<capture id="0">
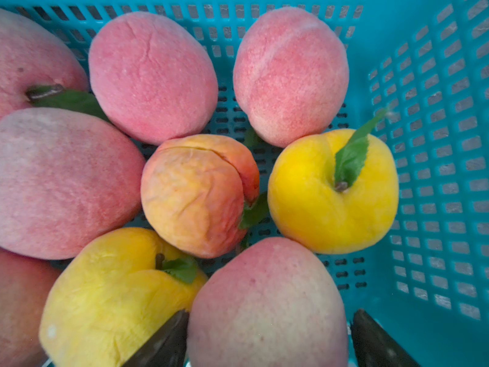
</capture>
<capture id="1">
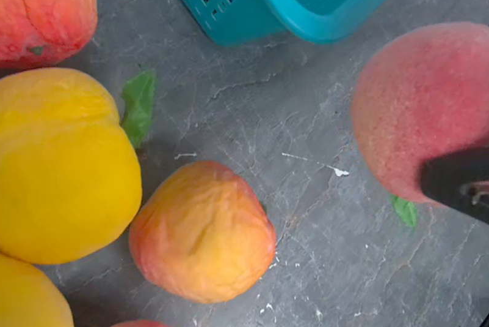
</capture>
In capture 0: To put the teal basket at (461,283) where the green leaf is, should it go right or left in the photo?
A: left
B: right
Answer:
A
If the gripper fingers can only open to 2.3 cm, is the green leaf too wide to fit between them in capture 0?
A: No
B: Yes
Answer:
A
